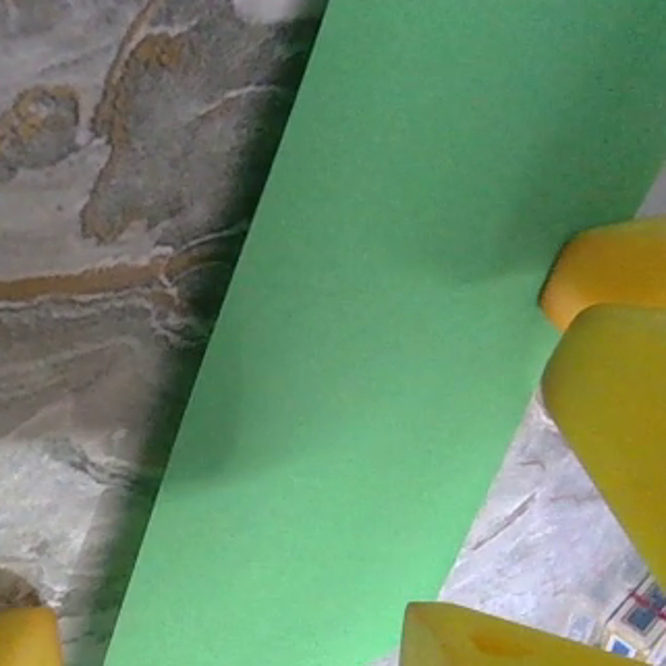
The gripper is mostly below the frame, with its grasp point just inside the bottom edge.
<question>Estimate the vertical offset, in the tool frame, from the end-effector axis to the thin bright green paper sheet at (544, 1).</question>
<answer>6.7 cm up</answer>
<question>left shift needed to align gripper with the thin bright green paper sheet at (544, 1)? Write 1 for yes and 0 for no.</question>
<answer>0</answer>
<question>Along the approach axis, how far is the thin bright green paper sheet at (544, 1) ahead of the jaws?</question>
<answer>about 4.0 cm</answer>
